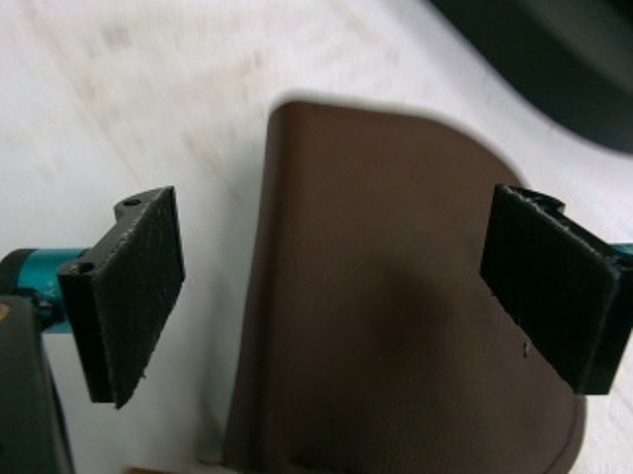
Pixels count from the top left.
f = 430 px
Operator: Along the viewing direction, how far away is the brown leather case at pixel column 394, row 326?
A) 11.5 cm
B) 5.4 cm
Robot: A) 11.5 cm
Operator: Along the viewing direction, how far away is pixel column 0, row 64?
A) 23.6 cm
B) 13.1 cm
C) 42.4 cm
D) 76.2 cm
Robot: B) 13.1 cm
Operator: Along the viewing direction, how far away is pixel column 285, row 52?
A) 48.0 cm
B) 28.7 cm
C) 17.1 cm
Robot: C) 17.1 cm
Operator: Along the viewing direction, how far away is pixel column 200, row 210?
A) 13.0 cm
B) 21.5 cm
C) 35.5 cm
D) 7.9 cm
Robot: A) 13.0 cm
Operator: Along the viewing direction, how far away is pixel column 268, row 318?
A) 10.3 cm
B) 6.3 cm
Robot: A) 10.3 cm
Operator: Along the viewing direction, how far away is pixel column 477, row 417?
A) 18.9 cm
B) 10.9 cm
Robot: B) 10.9 cm
